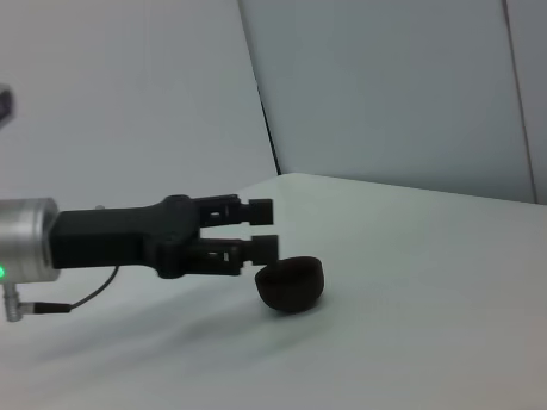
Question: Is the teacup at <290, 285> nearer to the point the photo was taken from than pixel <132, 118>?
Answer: yes

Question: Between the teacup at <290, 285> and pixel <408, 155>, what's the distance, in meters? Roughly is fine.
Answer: 0.31 meters

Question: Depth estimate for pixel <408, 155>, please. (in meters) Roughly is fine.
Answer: 0.77 meters

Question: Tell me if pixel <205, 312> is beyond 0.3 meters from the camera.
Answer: yes

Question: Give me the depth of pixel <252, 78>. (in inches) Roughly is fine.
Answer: 37 inches

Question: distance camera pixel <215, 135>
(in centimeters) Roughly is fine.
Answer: 92 centimeters

